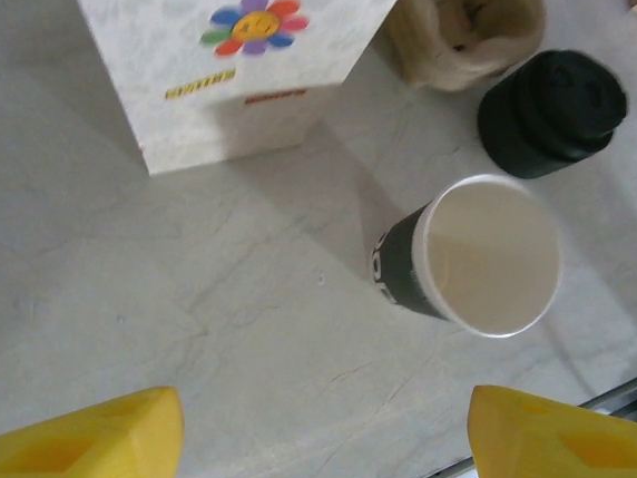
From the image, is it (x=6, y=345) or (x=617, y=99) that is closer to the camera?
(x=6, y=345)

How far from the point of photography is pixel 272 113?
252 mm

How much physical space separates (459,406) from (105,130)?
0.326m

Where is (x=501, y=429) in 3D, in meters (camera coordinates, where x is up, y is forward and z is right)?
(-0.034, 0.078, 0.033)

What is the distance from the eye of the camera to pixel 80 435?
7.1 centimetres

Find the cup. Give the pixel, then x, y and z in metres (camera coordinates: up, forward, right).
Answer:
(483, 254), at (-0.011, 0.300, 0.114)

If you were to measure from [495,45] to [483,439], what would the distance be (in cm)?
28.8

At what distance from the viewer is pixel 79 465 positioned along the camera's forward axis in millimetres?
62

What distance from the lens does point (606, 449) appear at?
70 mm

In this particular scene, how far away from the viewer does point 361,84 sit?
34.9 centimetres

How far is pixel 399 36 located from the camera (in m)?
0.307

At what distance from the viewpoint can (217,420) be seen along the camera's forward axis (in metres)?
0.288

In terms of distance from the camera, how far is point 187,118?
0.740 feet

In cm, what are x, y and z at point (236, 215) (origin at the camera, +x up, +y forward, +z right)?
(1.6, 30.9, -5.8)

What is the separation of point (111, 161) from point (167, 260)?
0.076 meters

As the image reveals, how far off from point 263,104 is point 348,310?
16.0 centimetres

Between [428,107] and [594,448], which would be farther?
[428,107]

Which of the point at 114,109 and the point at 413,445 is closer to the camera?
the point at 114,109
